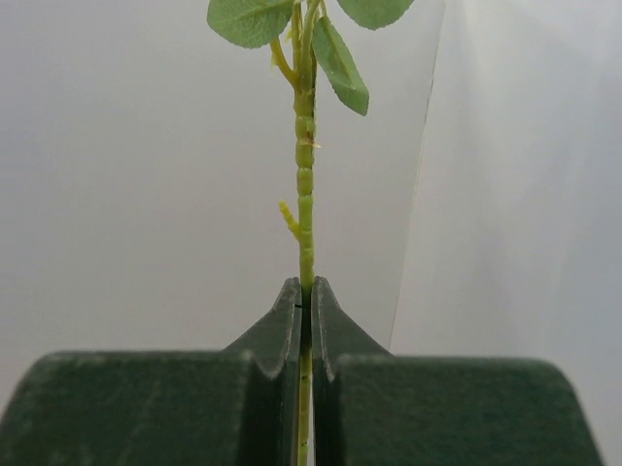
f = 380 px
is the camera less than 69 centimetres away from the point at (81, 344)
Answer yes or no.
Yes.
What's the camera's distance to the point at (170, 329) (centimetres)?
49.4 centimetres or so.
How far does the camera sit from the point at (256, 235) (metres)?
It's roughly 0.520 metres from the lens.
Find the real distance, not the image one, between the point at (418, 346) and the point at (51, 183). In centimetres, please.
52.1 centimetres or so.
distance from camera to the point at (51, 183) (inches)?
Looks like 16.6 inches.
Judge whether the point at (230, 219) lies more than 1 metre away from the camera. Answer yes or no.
No.
